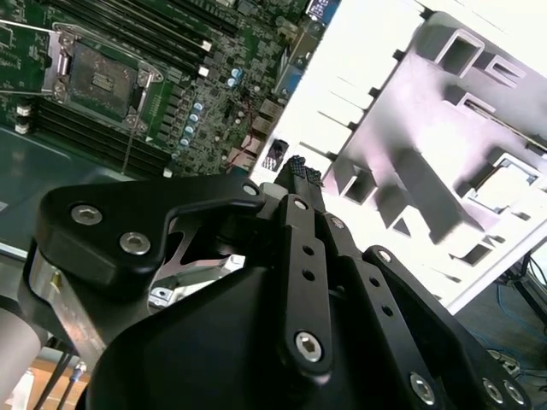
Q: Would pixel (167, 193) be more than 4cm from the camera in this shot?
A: yes
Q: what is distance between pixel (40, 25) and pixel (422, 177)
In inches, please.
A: 14.9in
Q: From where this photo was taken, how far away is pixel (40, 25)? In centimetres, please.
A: 29.9cm
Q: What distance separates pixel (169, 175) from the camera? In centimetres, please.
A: 35.4cm
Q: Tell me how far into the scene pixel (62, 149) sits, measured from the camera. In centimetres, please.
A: 36.0cm
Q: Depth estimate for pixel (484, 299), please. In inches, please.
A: 63.7in
